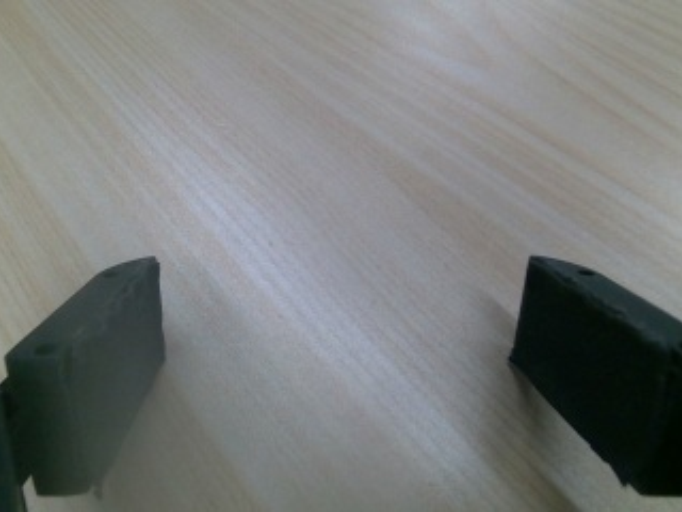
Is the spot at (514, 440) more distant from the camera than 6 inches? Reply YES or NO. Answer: NO
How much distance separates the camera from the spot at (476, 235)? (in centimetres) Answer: 12.3
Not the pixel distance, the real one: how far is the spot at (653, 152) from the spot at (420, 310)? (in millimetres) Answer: 88
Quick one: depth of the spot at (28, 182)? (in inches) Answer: 4.8
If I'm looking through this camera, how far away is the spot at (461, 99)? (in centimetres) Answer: 14.7
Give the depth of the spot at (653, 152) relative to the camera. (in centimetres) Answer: 14.1
